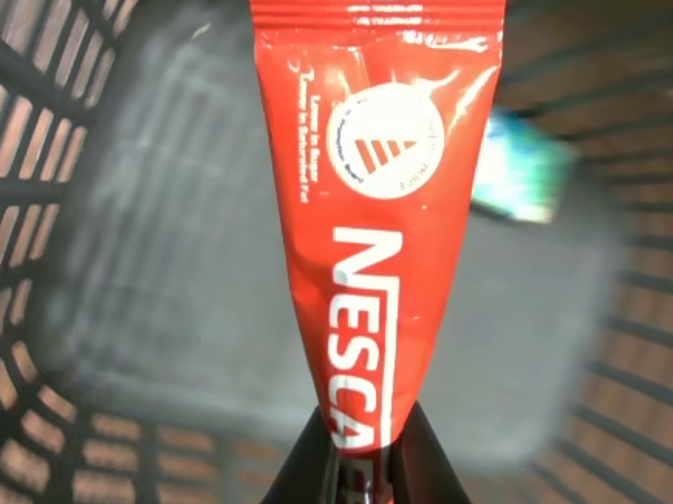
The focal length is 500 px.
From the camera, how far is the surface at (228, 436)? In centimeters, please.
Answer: Around 28 centimeters
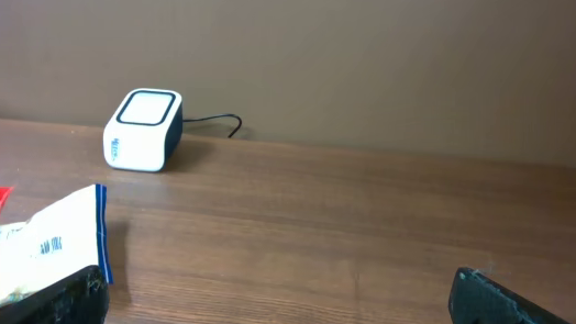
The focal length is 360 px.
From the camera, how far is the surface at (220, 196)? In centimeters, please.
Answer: Around 46 centimeters
